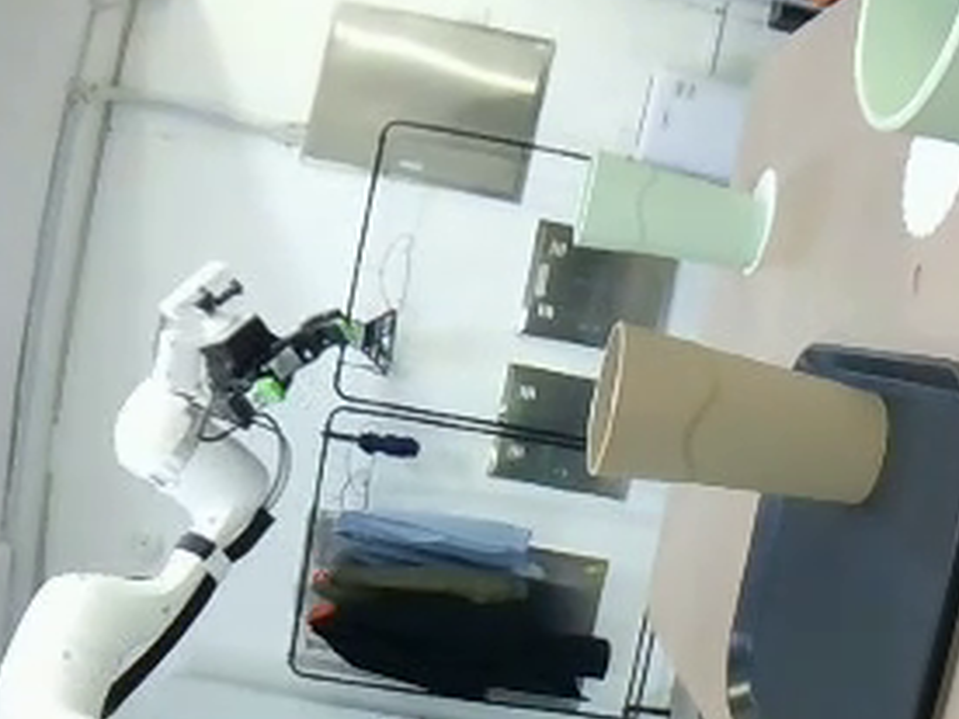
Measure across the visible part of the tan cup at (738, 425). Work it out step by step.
True size ≈ 7.0 cm
Edge pixels: (731, 486), (746, 359)
Size in the image = √((746 - 731)² + (486 - 359)²) = 128 px
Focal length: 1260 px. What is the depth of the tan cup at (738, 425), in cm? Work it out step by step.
Distance from the camera = focal length · true size / size in the image = 1260 · 7.0 / 128 = 68.9 cm
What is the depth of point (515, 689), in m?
4.384
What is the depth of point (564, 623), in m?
4.429
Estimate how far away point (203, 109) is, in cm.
416.1
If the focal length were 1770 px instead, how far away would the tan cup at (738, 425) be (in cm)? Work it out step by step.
Distance from the camera = focal length · true size / size in the image = 1770 · 7.0 / 128 = 96.8 cm
